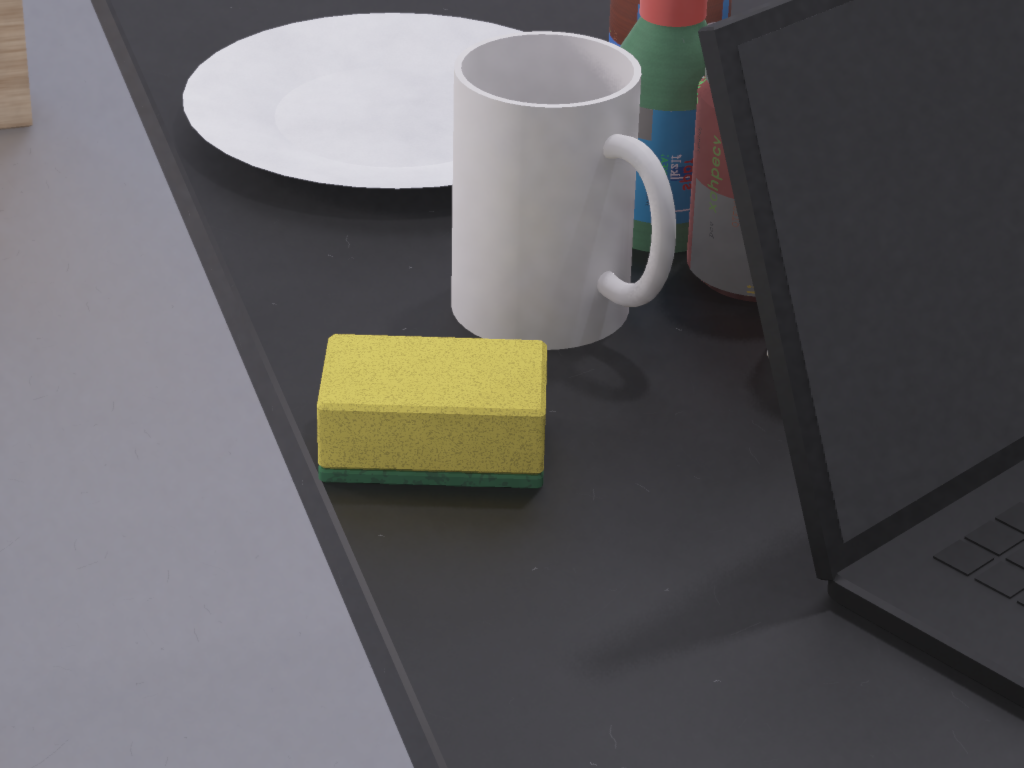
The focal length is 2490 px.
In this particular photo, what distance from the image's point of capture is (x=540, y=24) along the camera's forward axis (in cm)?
137.9

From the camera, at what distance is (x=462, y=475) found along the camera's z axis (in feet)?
3.197

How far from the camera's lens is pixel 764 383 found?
105.1 centimetres

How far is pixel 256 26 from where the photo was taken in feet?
4.489

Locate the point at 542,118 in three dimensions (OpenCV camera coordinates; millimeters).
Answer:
(12, -108, 1015)

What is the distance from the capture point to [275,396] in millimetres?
1043

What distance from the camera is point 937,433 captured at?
945 mm

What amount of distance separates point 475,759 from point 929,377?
9.36 inches

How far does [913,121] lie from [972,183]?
42 millimetres

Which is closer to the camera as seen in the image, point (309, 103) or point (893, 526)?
point (893, 526)

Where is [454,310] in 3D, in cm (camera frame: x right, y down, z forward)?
(-2.5, -3.2, 109.4)

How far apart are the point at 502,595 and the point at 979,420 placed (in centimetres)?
20.0

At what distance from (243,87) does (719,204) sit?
301 mm

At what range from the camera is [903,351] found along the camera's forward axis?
0.930m

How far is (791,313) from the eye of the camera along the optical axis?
890 mm

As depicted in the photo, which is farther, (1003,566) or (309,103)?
(309,103)

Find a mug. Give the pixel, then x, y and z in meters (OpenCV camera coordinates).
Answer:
(551, 190), at (0.016, -0.080, 1.032)
